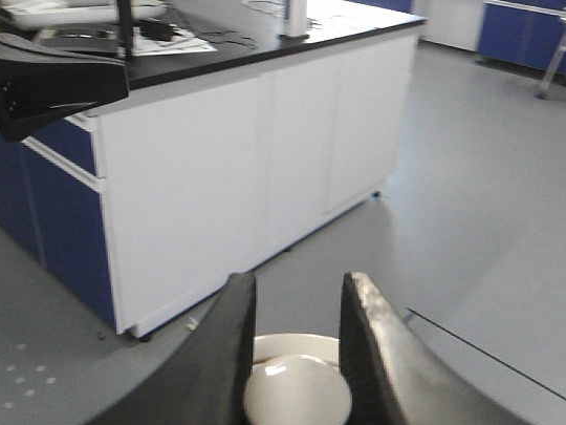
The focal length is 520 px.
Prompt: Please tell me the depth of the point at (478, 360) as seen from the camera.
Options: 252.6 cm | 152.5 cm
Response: 152.5 cm

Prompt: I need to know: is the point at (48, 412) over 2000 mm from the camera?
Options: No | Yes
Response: No

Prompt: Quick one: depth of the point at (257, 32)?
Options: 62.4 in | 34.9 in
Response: 62.4 in

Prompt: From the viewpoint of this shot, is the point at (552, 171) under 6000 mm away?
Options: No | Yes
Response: Yes

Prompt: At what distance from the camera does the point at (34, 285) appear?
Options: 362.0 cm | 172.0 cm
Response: 172.0 cm

